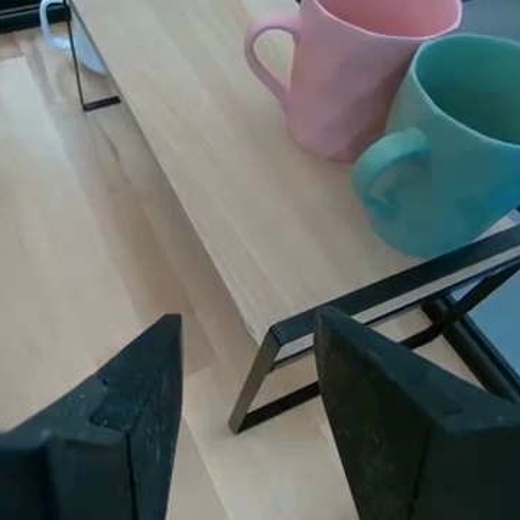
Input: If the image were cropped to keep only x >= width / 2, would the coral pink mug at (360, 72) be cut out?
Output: no
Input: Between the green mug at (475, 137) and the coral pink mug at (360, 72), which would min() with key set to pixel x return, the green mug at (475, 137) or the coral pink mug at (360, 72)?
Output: the coral pink mug
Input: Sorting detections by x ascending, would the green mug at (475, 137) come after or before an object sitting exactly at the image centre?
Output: after
